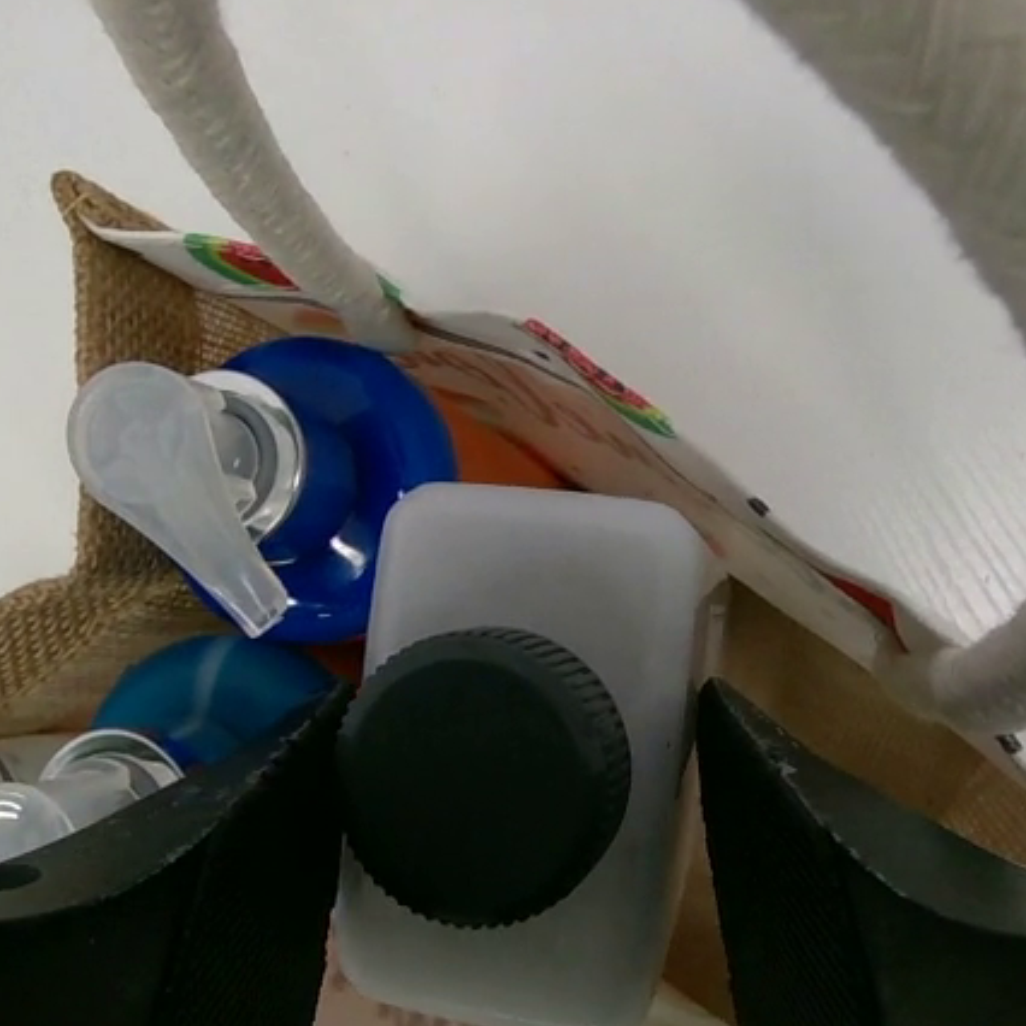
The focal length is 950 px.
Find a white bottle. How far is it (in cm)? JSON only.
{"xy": [545, 620], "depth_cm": 13.0}
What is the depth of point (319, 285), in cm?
13.5
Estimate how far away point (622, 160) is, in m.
0.296
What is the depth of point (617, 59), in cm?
29.8
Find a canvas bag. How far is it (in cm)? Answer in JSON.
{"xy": [27, 665], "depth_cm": 17.3}
